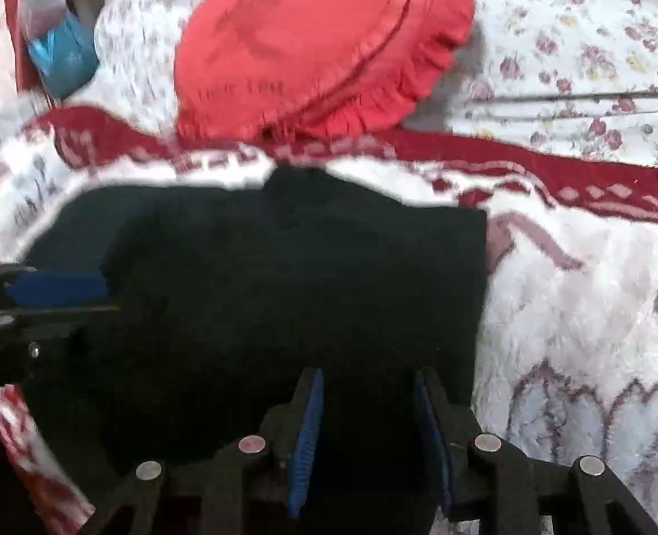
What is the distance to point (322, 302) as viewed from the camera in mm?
134

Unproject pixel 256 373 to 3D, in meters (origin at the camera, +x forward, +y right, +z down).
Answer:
(0.123, -0.027, 0.038)

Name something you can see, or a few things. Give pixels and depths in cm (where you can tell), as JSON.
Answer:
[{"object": "floral sheet", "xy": [615, 1]}, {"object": "white blanket", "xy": [615, 342], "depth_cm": 12.5}]

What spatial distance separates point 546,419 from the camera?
114 mm

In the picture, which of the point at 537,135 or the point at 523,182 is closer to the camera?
the point at 523,182

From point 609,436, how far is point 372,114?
34.2 centimetres

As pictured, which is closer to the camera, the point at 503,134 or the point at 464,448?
the point at 464,448

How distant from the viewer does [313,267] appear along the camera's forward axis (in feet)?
0.470

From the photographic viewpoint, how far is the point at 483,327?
14.2cm

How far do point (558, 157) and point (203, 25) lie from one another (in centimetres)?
47.1

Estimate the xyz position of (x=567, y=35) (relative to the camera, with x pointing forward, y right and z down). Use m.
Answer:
(0.280, 0.277, -0.291)

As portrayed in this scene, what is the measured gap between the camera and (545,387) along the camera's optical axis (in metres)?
0.123

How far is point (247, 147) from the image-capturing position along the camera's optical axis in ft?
1.134

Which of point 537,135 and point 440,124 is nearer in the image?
point 537,135

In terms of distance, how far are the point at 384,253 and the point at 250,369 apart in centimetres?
7.1

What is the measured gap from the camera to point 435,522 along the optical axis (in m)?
0.097

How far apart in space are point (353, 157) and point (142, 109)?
565 millimetres

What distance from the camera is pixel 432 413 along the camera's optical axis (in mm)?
86
